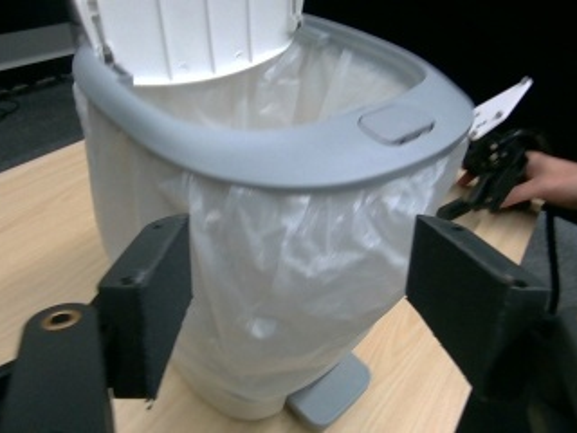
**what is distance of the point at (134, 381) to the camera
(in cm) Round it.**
roughly 7 cm

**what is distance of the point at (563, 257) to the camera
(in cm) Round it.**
roughly 154 cm

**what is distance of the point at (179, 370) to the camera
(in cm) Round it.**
roughly 33 cm

